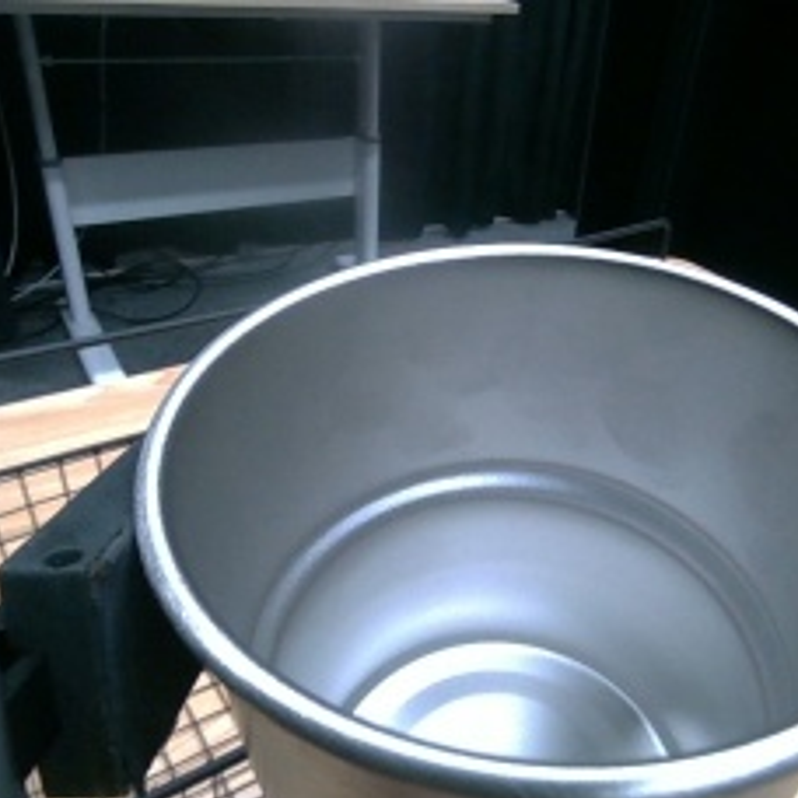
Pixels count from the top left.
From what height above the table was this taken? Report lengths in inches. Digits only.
9.9
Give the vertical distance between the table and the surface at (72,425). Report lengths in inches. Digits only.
0.0
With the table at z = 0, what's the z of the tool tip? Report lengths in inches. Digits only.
7.1
